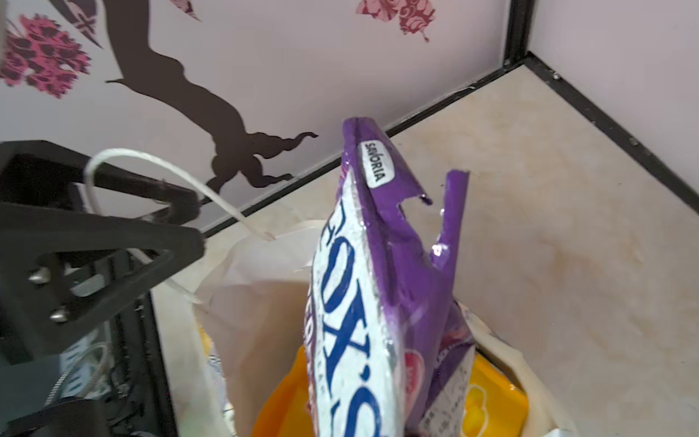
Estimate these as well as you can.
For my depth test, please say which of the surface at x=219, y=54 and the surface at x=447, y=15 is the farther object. The more distant is the surface at x=447, y=15.
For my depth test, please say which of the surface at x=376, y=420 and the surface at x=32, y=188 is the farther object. The more distant is the surface at x=32, y=188.
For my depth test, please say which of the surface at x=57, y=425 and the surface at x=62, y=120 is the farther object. The more distant is the surface at x=62, y=120.
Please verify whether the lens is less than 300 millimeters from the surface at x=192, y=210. Yes
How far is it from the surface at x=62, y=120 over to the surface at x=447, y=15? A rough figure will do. approx 540 millimeters
